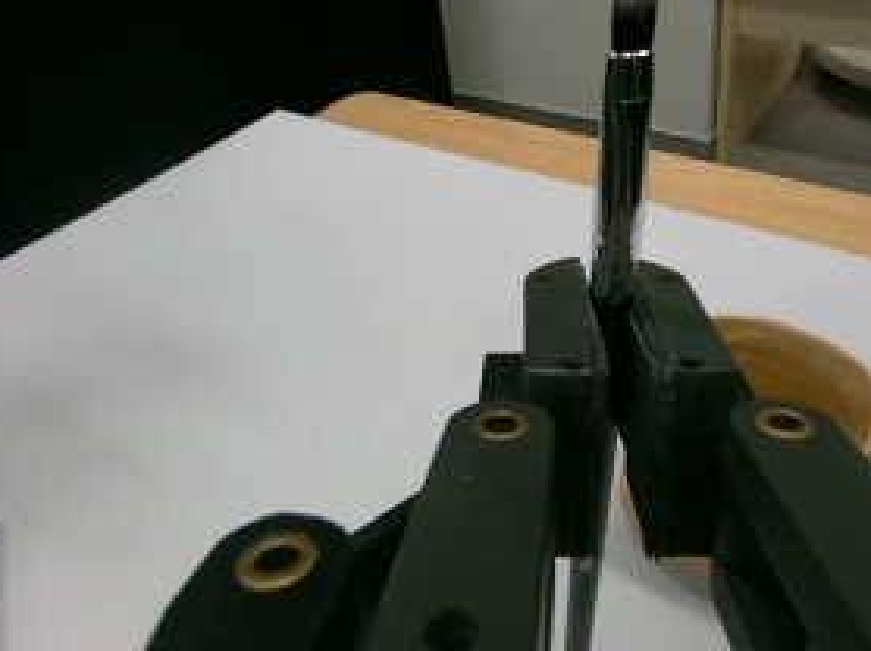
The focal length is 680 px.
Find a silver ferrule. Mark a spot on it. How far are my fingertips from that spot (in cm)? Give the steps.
Where the fingertips would meet: pixel (594, 315), depth: about 11.2 cm
Silver ferrule: pixel (628, 89), depth: about 8.3 cm
Ahead = object depth - fingertip depth = 8.3 - 11.2 = -2.9 cm
Right of the fingertips: about 0.2 cm
Down from the fingertips: about -2.9 cm
Straight-line distance = sqrt(ahead^2 + right^2 + down^2) = sqrt((-2.9)^2 + 0.2^2 + (-2.9)^2) = 4.1 cm
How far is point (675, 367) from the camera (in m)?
0.077
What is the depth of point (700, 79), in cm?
150.1
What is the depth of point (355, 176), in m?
0.522
